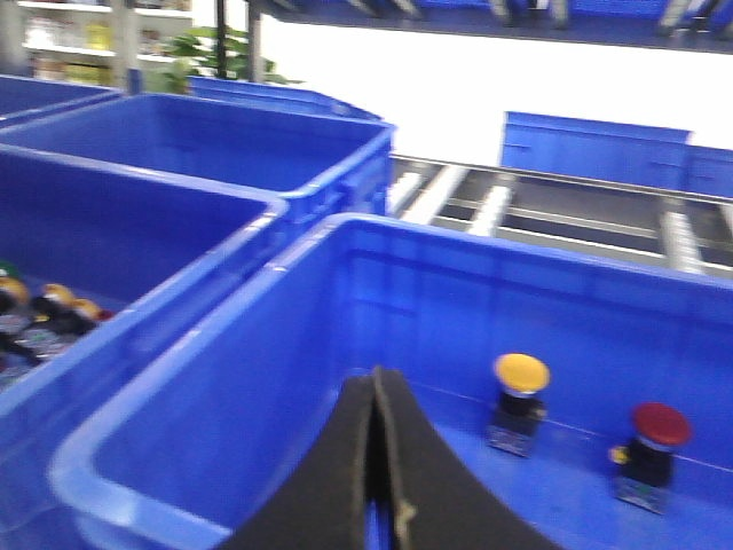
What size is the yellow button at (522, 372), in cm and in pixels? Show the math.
Real span ≈ 3.8 cm
Endpoints: (496, 372), (549, 372)
Span in pixels = 549 - 496 = 53 px
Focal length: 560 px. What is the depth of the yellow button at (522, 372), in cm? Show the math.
Distance = focal length × real span / span in pixels = 560 × 3.8 / 53 = 40.2 cm
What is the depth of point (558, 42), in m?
1.366
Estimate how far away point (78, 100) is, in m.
0.812
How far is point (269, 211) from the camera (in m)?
0.469
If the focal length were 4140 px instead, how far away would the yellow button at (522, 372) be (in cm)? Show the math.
Distance = focal length × real span / span in pixels = 4140 × 3.8 / 53 = 296.8 cm
